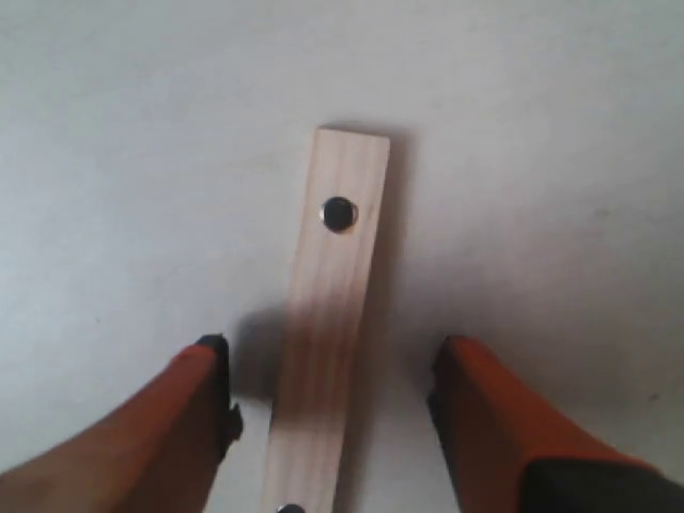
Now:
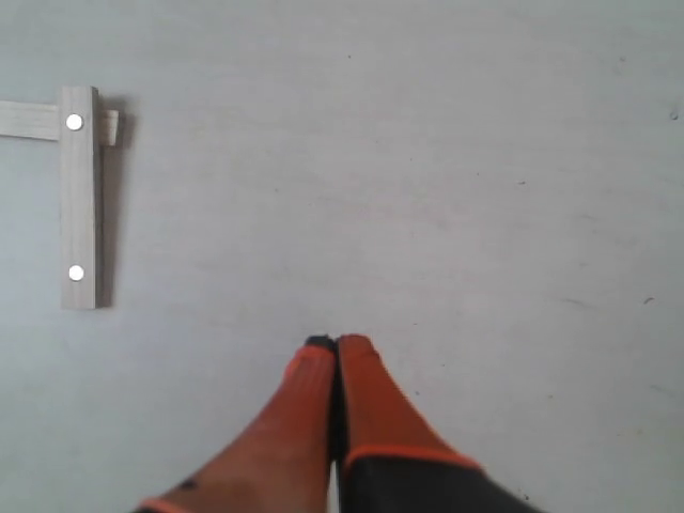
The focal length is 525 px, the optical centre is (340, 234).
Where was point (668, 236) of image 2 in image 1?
out of view
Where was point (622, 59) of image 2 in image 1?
out of view
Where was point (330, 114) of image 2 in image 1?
out of view
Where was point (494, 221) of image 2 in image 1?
out of view
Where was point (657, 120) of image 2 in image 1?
out of view
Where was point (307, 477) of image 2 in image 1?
on the gripper
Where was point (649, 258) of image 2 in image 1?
out of view
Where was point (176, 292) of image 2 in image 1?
[234, 224]
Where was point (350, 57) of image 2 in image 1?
out of view
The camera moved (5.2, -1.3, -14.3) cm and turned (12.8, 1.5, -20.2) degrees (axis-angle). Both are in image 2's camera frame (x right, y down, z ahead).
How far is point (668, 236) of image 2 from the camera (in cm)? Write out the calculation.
In image 1: out of view, so can't triangulate
Depth ≈ 25.5 cm
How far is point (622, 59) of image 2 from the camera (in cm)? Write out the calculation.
In image 1: out of view, so can't triangulate
Depth ≈ 26.2 cm
